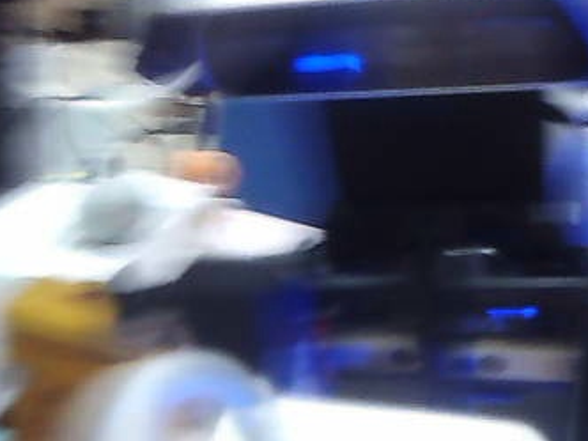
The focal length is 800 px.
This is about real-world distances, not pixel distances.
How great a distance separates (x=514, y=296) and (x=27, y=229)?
51.9 centimetres

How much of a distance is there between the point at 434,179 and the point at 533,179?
0.021 m

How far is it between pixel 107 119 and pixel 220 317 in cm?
62.7

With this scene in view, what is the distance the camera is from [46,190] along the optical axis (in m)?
0.680

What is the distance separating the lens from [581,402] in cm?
12.9

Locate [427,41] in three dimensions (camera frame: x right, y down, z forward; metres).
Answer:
(0.020, -0.027, 0.123)

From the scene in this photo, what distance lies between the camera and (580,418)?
0.130 meters

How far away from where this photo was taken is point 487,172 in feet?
0.559

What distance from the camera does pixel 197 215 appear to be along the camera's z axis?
0.724m

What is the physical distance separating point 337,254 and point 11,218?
0.497 meters

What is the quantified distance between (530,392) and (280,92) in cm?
6.9

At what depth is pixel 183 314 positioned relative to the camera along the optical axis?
0.163 m

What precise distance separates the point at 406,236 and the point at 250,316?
4.0 centimetres

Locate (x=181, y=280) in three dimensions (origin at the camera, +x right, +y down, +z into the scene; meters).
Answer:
(-0.023, 0.013, 0.166)

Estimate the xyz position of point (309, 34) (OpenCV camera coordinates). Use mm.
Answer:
(2, -29, 126)

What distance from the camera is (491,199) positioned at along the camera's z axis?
17.2cm

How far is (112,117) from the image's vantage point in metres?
0.744

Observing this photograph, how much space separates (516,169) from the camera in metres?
0.168
